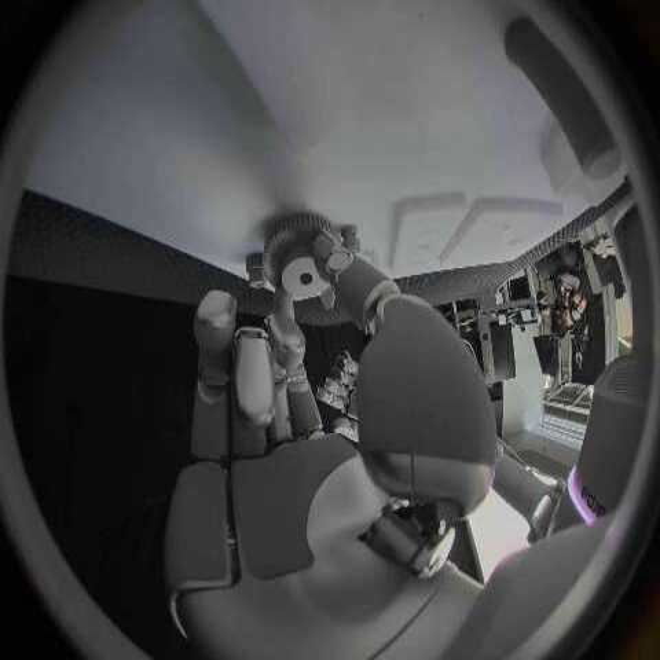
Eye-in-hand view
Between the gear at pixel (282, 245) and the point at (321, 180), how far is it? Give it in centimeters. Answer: Around 4.6 centimeters.
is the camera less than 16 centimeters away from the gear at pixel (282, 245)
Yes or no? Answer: yes
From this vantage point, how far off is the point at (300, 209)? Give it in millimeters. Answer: 111 millimeters.
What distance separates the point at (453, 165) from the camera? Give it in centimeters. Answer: It's roughly 7.4 centimeters from the lens.
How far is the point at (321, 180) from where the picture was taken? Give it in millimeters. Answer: The depth is 90 millimeters.
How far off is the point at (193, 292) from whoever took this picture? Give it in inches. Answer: About 8.1 inches.
